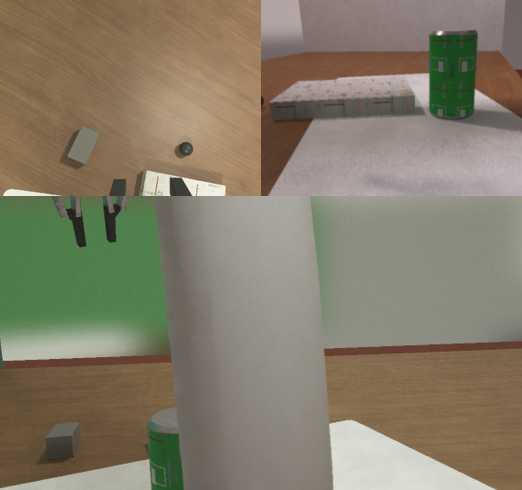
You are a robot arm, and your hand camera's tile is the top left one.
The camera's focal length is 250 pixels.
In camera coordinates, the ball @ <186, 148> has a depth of 44.4 cm.
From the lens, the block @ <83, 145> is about 41.4 cm away.
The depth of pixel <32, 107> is 45.0 cm.
